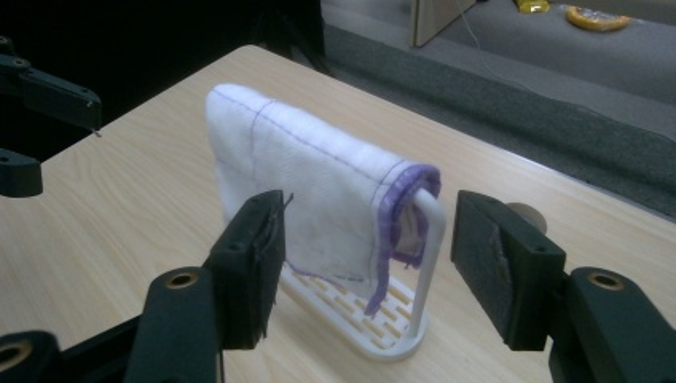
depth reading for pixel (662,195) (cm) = 107.8
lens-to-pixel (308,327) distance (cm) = 30.8
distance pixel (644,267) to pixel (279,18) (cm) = 149.6
